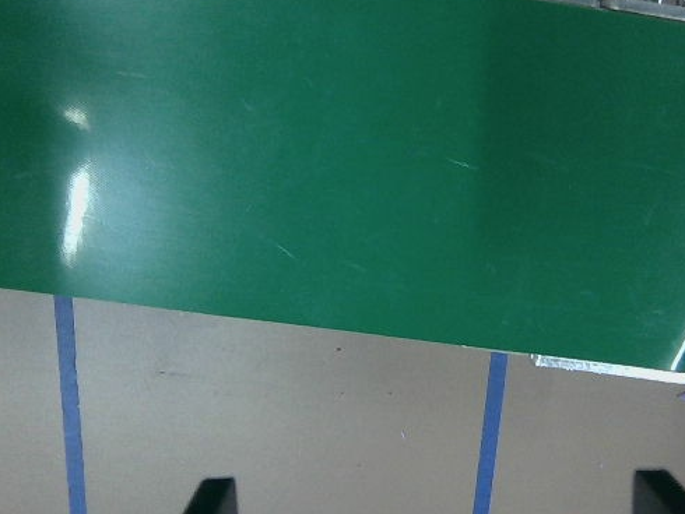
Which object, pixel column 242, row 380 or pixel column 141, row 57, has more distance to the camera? Pixel column 242, row 380.
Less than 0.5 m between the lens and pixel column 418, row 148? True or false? True.
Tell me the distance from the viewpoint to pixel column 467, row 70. 0.259 m.
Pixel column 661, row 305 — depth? 0.283 m.
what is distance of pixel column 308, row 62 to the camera 0.261 m.
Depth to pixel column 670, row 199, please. 0.271 m.
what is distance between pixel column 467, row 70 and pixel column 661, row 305 0.138 m.
